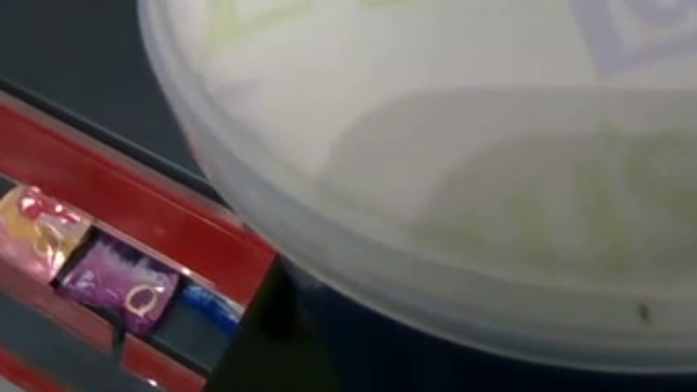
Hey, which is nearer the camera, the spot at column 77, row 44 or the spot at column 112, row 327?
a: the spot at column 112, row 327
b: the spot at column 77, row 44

b: the spot at column 77, row 44

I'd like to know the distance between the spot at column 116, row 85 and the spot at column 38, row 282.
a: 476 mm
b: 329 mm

a: 476 mm

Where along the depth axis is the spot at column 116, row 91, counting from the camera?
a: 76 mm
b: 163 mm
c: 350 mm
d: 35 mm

c: 350 mm

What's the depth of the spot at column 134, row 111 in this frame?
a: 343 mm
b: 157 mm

a: 343 mm

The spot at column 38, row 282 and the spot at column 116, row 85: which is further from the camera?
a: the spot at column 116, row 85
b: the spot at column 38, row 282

b: the spot at column 38, row 282

